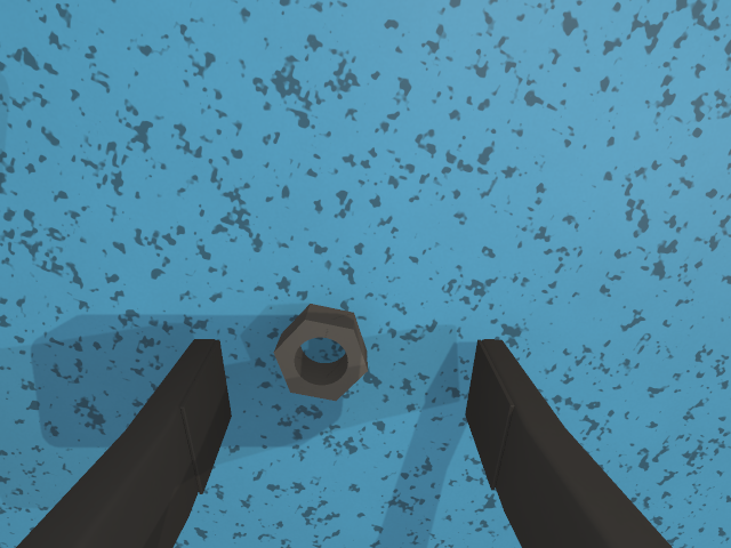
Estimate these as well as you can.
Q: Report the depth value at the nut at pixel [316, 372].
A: 10.0 cm.
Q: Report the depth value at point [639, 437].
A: 11.3 cm.
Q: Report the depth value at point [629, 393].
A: 10.9 cm.
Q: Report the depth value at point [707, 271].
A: 9.9 cm.
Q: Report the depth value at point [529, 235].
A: 9.5 cm.
